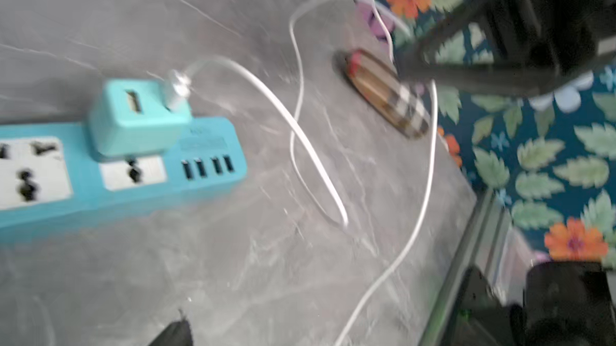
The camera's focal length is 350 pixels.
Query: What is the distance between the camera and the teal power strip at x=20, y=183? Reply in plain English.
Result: Looking through the camera, the teal power strip at x=20, y=183 is about 16.9 cm away.
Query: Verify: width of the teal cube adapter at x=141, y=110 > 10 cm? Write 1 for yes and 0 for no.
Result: 0
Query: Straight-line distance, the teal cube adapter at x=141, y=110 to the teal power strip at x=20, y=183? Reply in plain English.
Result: The actual distance between the teal cube adapter at x=141, y=110 and the teal power strip at x=20, y=183 is close to 6.4 cm.
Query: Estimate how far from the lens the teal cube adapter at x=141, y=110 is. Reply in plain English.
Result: The z-distance from the camera to the teal cube adapter at x=141, y=110 is 17.9 cm.
